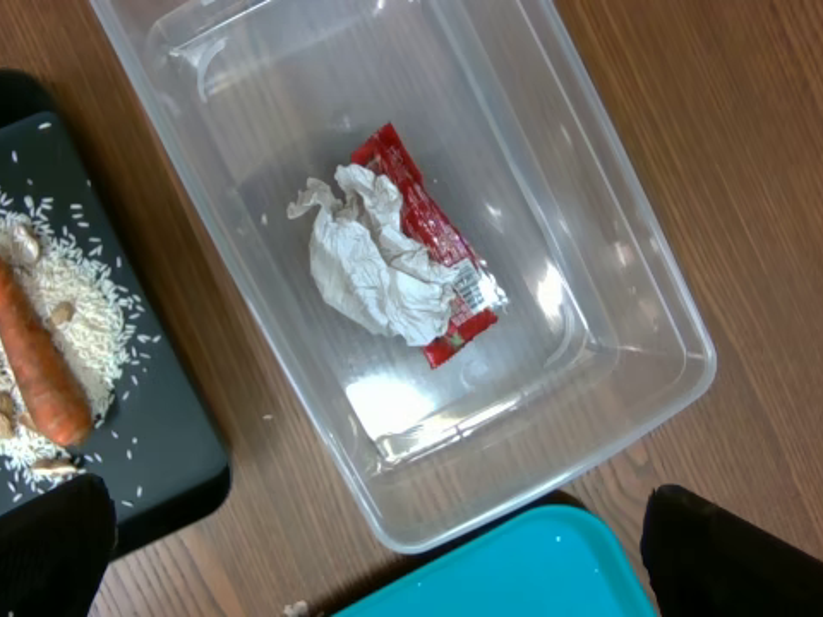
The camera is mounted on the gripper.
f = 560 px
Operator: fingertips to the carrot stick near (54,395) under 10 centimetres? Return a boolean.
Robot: False
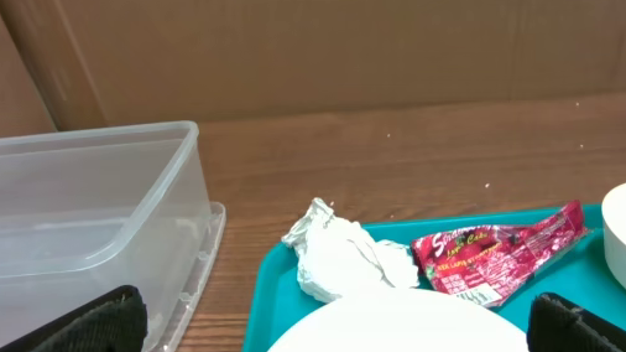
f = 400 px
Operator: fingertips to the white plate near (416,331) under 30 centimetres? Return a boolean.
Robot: True
